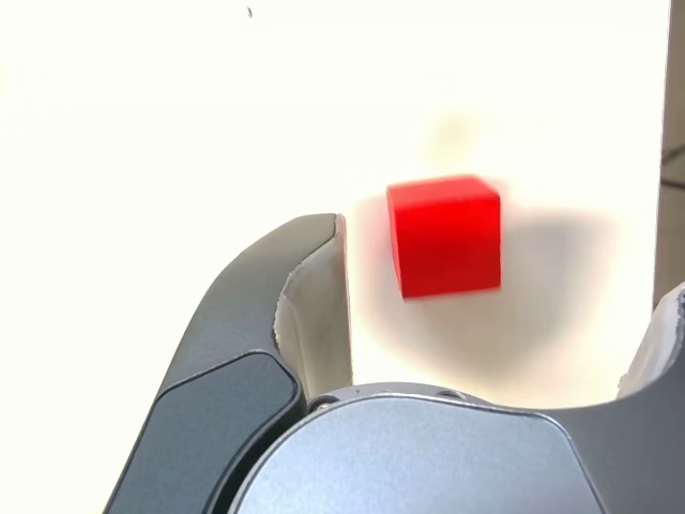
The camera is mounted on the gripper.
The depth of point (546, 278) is 207 mm.
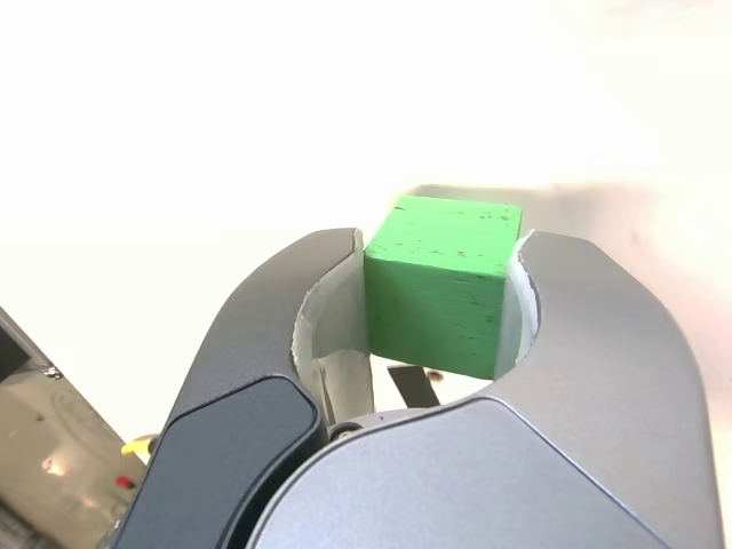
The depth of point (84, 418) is 2205 mm.
